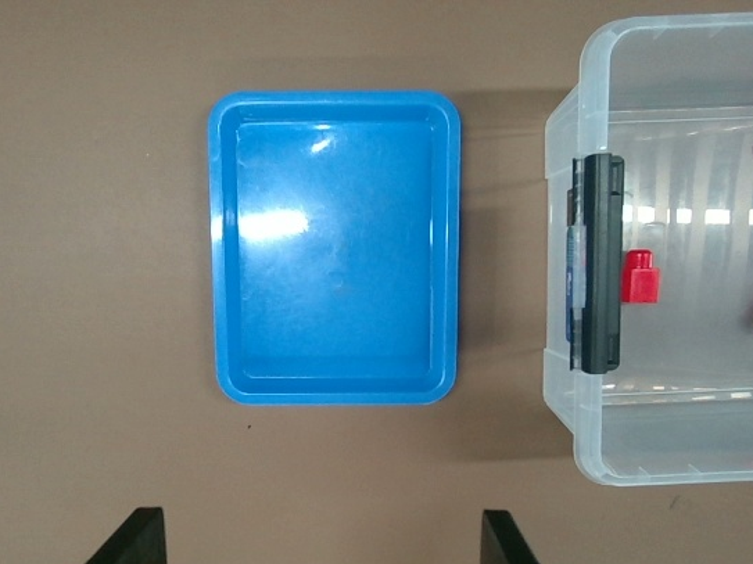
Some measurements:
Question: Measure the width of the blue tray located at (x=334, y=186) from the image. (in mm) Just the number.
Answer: 263

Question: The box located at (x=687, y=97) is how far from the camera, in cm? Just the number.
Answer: 56.8

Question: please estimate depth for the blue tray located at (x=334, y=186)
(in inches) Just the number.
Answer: 23.3

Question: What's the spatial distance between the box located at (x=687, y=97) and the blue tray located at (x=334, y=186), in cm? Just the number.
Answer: 38.8

